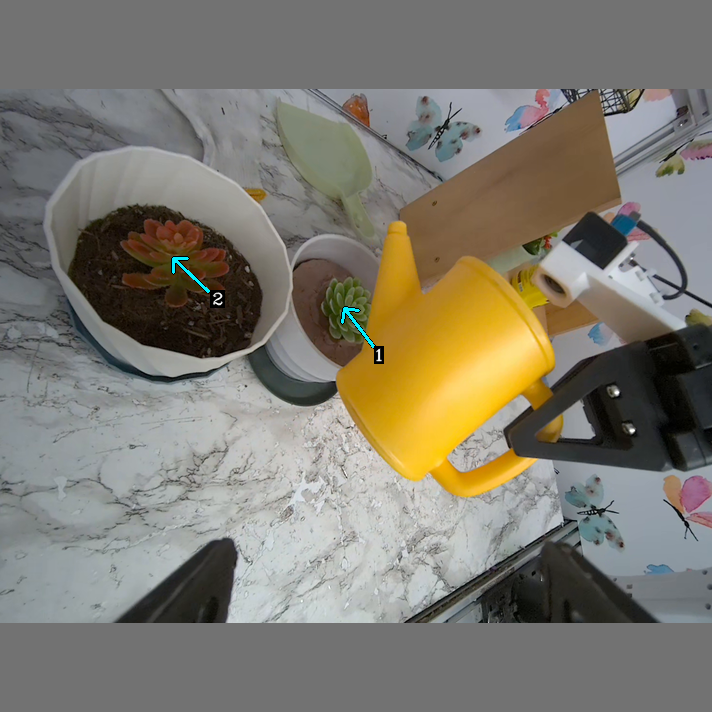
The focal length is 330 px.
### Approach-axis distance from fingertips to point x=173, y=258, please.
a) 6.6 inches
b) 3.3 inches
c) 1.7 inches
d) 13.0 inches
a

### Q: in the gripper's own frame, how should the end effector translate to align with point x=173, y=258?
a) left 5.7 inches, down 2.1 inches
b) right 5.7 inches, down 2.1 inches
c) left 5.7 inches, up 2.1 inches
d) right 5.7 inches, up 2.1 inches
c

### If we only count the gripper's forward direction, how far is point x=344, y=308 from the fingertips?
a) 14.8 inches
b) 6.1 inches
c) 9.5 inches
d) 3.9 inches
c

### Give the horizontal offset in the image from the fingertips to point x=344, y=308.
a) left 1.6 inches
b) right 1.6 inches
a

